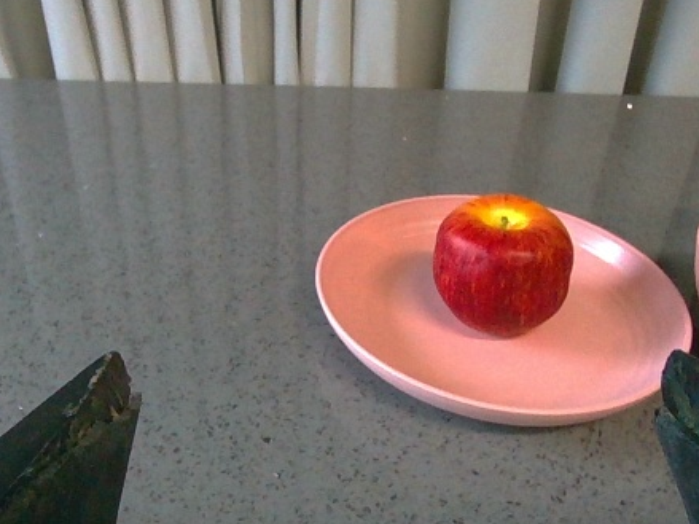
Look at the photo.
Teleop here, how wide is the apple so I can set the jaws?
Roughly 0.067 m
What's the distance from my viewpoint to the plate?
Roughly 0.318 m
